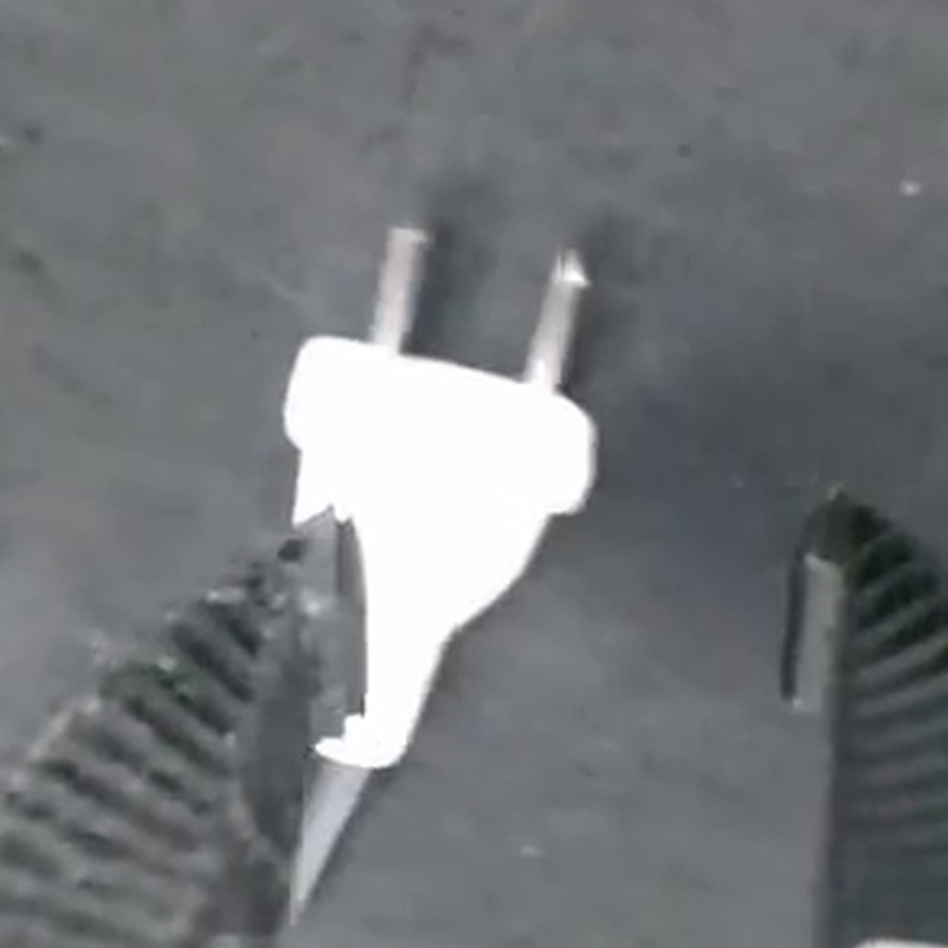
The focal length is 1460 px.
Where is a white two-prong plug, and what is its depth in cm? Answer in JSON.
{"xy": [449, 462], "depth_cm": 12.3}
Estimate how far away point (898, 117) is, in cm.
11.3
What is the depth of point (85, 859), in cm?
9.0
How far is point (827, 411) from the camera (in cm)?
12.6
